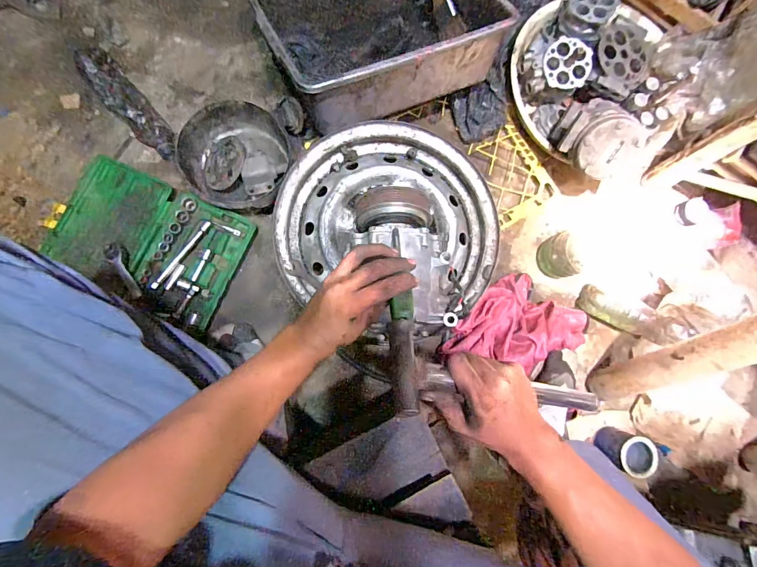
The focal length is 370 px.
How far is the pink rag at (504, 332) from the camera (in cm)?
70.7
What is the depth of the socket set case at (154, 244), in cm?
67.7
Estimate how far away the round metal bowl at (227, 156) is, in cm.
69.9
